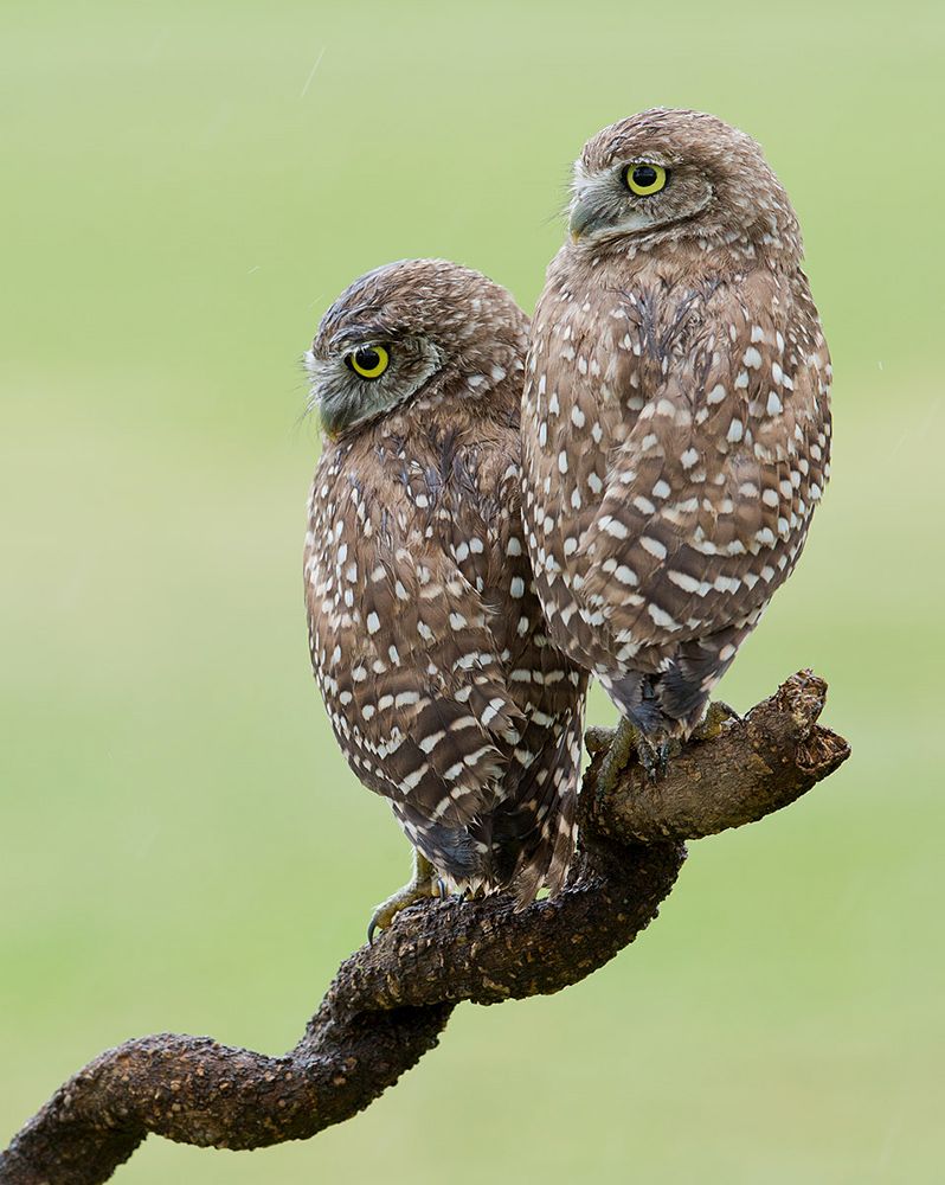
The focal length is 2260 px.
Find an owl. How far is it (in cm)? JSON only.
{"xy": [437, 582], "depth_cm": 73.7}
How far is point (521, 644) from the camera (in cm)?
75.0
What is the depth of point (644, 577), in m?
0.683
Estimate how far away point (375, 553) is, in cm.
74.8
